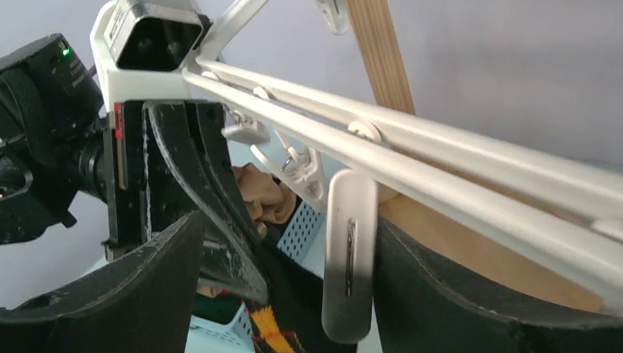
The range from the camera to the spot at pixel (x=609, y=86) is 557 mm.
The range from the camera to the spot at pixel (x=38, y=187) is 279 mm.
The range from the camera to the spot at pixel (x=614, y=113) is 577 mm.
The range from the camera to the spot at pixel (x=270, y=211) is 610 mm.
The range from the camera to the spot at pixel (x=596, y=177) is 98 mm.
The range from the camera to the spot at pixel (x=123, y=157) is 218 mm.
